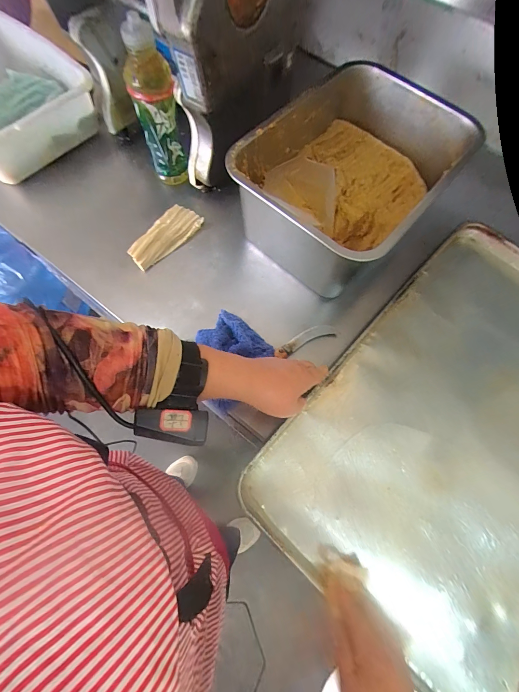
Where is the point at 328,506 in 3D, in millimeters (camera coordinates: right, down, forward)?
(90, 210, 391)

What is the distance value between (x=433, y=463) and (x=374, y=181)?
1.644 feet

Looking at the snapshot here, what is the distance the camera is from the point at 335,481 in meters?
0.40

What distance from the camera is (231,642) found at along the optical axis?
94.6cm

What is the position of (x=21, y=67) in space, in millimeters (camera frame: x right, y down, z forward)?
(-478, -560, 601)

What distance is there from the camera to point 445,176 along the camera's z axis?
41.7 cm

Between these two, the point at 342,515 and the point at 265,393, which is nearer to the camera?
the point at 265,393

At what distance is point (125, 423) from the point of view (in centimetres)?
28.6

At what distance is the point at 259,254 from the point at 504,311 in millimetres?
435

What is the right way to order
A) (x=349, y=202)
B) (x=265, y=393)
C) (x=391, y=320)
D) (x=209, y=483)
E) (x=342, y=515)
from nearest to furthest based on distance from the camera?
(x=265, y=393) < (x=342, y=515) < (x=391, y=320) < (x=349, y=202) < (x=209, y=483)

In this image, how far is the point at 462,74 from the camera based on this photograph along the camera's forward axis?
0.66 meters

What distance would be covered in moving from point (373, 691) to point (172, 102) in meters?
0.75

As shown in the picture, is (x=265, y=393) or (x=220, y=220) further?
(x=220, y=220)

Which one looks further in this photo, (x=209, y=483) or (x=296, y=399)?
(x=209, y=483)

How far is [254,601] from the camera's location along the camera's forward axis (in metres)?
1.02

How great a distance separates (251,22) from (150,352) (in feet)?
1.49

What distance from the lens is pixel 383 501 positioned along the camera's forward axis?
0.39 m

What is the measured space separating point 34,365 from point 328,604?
38.1 cm

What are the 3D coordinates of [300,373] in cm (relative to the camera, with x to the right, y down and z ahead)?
(5.0, 3.4, 36.2)

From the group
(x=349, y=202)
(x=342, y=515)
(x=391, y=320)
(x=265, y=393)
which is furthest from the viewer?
(x=349, y=202)

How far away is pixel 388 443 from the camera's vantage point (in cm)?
41.6

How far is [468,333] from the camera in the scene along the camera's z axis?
0.50 m

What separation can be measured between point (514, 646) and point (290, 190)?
2.067ft
